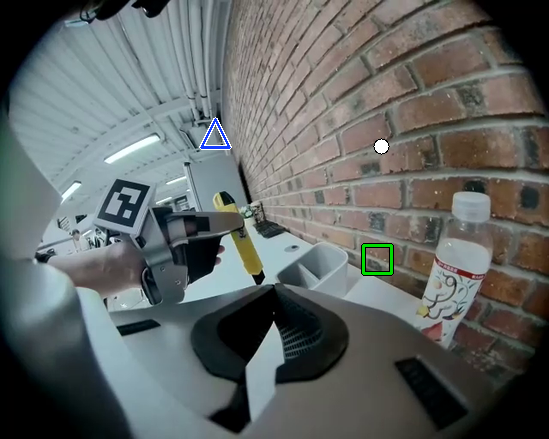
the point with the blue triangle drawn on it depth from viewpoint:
89 inches
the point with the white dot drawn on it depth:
6 inches
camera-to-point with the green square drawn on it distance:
9 inches
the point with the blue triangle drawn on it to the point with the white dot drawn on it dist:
121 inches
